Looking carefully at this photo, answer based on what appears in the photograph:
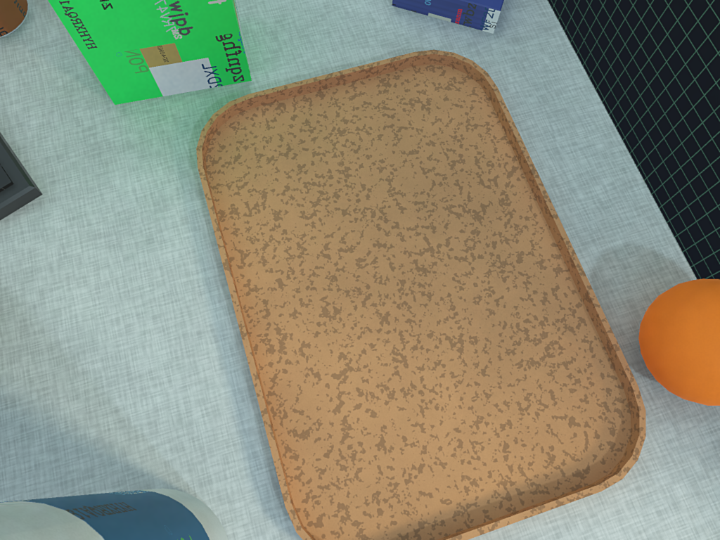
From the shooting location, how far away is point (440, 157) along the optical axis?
41.1cm

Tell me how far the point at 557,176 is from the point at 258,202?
211 mm

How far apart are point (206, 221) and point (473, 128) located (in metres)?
0.20

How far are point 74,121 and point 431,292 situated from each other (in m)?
0.28

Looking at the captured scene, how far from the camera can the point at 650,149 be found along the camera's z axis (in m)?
0.62

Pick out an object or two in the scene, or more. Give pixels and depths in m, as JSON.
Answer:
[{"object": "tray", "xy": [412, 306], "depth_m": 0.374}]

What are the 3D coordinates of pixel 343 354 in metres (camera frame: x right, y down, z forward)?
(-0.010, 0.053, 0.363)

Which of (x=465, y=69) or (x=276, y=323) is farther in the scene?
(x=465, y=69)

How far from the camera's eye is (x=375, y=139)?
1.359 feet

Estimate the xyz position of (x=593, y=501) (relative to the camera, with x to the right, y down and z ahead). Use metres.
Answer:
(0.137, 0.136, 0.340)

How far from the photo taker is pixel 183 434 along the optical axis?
349 millimetres

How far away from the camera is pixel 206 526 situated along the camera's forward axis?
0.30m

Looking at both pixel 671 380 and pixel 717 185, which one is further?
pixel 717 185

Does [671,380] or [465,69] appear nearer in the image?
[671,380]

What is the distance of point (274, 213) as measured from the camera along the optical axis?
394mm

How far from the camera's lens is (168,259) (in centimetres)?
38.5

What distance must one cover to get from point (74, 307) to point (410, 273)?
0.22 m

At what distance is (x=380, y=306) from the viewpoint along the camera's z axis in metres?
0.37
